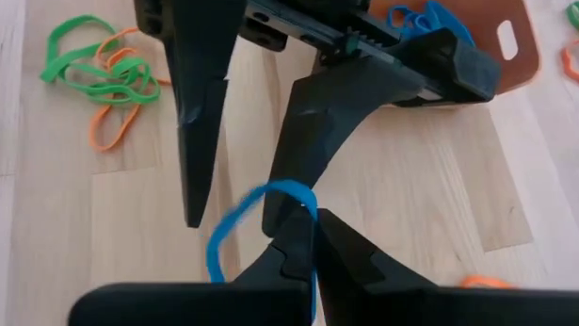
The difference in camera distance, the point at [490, 253] minus the point at [16, 154], is 3.4 cm.
The camera sees the point at [20, 269] at a depth of 18.4 cm.
Looking at the point at [504, 261] and the point at [210, 10], the one further back is the point at [504, 261].
The 3D distance between the point at [16, 154] and the point at [210, 10] comes to 20.5 cm.
